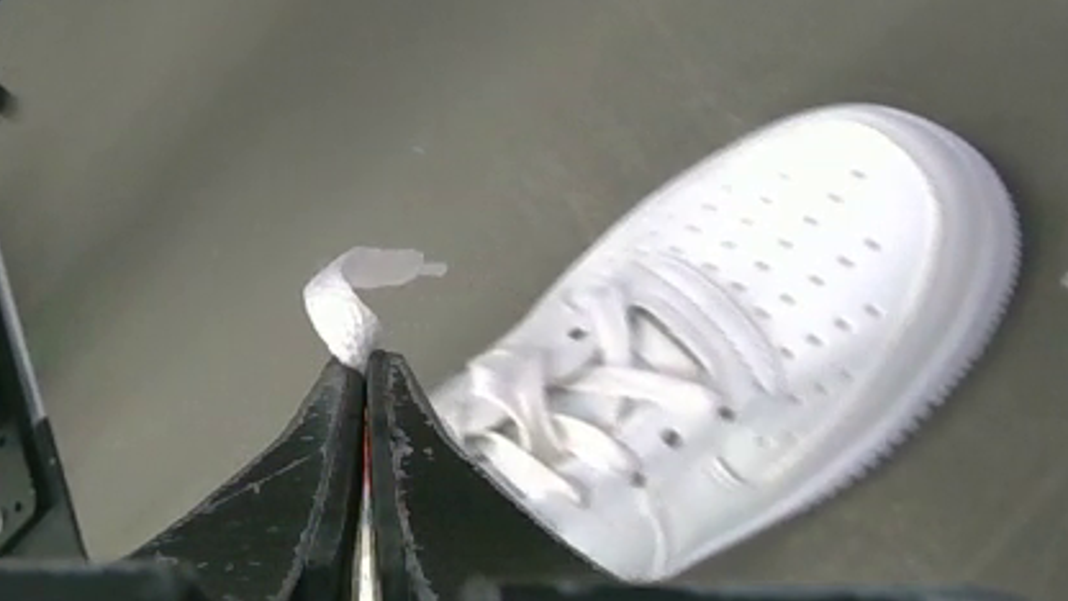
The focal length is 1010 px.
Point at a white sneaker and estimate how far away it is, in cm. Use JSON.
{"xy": [756, 335], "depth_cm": 24.3}
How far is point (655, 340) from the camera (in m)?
0.253
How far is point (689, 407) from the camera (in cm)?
23.8
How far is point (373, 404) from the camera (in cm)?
12.2
